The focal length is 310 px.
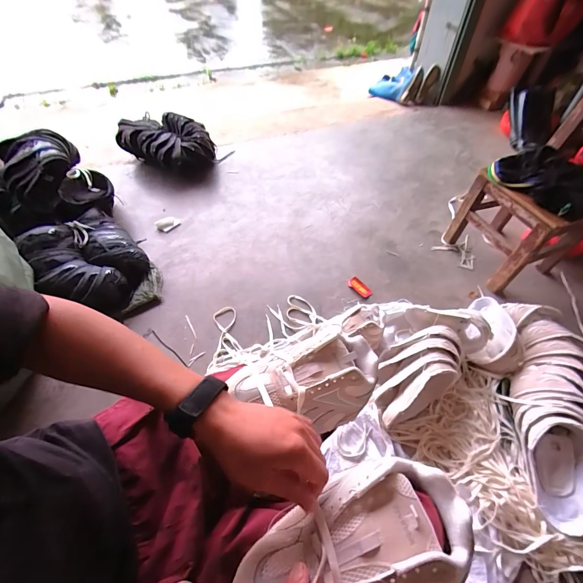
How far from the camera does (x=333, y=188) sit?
140.1 cm

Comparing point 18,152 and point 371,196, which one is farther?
point 371,196

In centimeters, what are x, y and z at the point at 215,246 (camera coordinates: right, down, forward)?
(-29.2, -17.4, 120.2)

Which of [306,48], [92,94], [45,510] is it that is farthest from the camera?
[306,48]

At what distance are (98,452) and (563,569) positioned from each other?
37.31 inches

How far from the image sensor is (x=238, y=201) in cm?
133.1

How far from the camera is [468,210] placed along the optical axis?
111.7 cm

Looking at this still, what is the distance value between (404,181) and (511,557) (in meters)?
1.351

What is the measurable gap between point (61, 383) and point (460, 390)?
3.662ft

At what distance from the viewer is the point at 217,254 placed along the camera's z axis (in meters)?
1.179

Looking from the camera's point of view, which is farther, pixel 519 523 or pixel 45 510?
pixel 519 523

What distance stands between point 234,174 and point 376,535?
140.0cm

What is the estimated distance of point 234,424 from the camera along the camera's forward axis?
1.007 ft

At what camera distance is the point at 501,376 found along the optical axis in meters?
0.891

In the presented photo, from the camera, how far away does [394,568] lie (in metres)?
0.273

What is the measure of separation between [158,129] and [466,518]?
5.169 ft

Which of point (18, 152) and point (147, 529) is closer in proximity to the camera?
point (147, 529)

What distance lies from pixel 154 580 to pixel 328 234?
1.118 meters

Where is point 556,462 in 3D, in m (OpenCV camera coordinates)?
(0.634, 0.409, 0.744)

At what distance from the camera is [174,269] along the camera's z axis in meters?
1.137

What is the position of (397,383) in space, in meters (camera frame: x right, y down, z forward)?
(0.284, 0.247, 0.836)

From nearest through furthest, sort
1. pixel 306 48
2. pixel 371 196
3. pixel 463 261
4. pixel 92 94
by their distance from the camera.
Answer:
1. pixel 463 261
2. pixel 371 196
3. pixel 92 94
4. pixel 306 48

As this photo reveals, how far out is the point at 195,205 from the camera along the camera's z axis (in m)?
1.333
